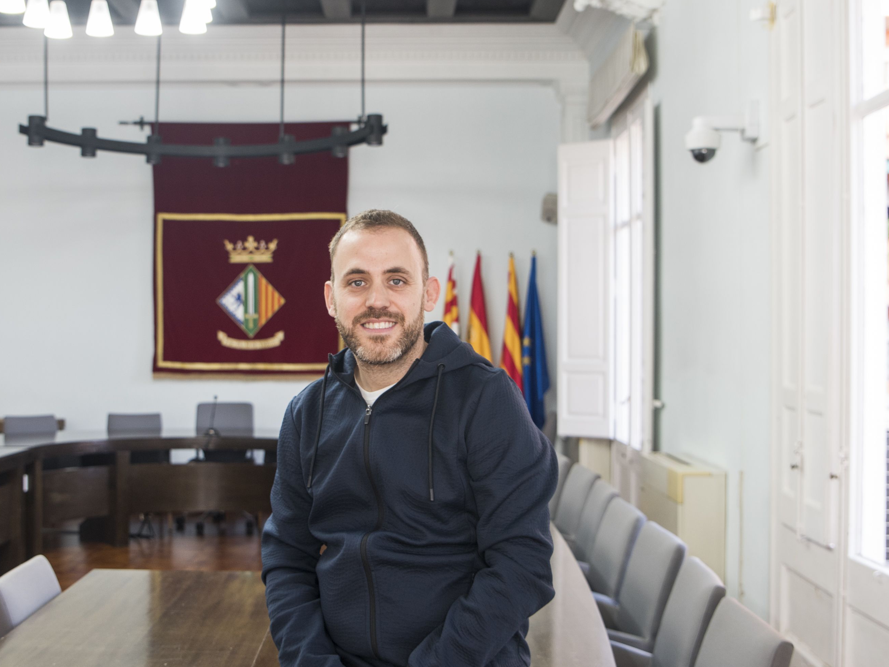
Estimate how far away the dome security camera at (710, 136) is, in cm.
381.1
